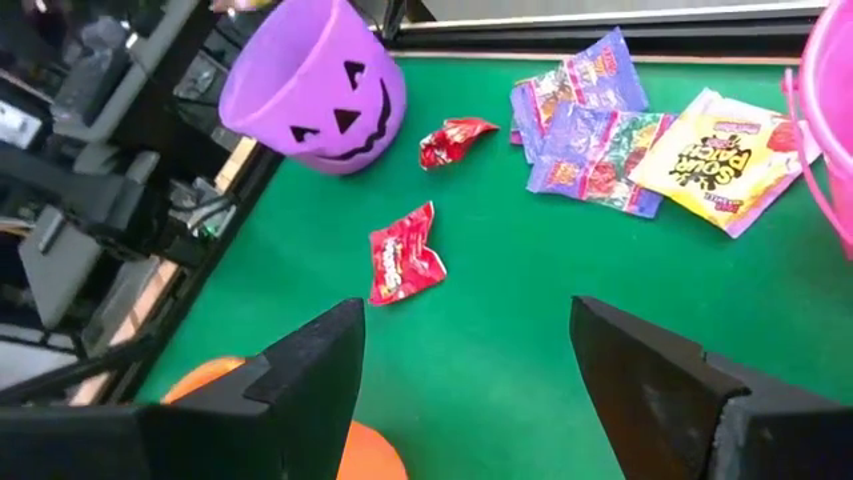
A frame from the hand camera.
What left-right shift would put the TCP in line with the purple packet at (600, 140)? Roughly is fine. Reply in plain English.
The sideways correction needed to align the end effector with the purple packet at (600, 140) is 4 in to the right.

What left-right shift would put the TCP in line with the yellow packet at (721, 166)? Roughly is fine. Reply in plain English.
The sideways correction needed to align the end effector with the yellow packet at (721, 166) is 6 in to the right.

What's the fingertip-to-target distance if the target is the red packet at (409, 271)? Roughly is fine. Reply in plain English.
From the end effector fingertips to the red packet at (409, 271) it is 10 in.

In the direction the fingers point, how far is the purple packet at (600, 140) ahead of the jaws? Roughly is fine. Reply in plain English.
The approach depth from the fingertips to the purple packet at (600, 140) is about 9 in.

